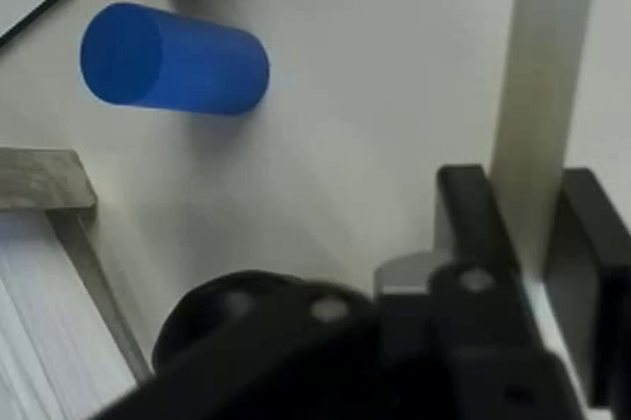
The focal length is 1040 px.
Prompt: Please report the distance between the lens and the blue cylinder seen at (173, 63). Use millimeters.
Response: about 299 mm

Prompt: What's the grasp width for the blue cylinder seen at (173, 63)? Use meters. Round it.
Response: about 0.03 m

